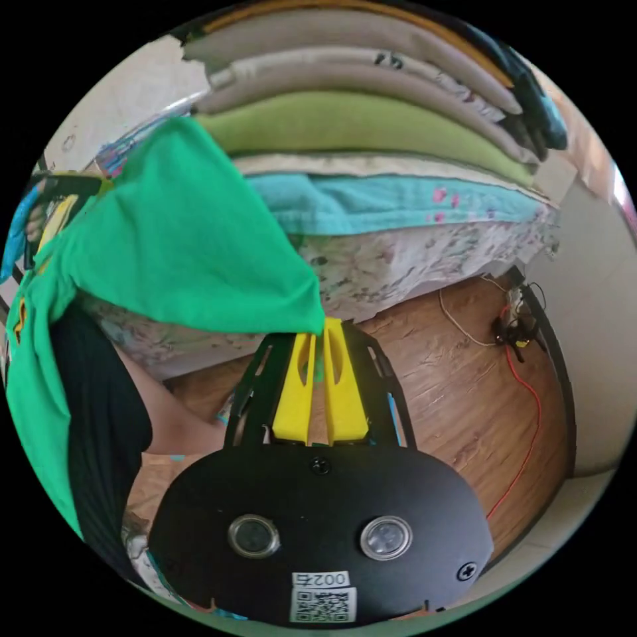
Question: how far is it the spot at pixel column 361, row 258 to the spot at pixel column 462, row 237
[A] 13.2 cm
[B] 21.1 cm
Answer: B

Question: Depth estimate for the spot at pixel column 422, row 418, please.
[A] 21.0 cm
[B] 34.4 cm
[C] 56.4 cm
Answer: C

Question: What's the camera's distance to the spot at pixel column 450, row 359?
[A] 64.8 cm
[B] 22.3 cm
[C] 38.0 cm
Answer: A

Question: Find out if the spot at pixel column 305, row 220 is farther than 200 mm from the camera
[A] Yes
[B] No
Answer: B

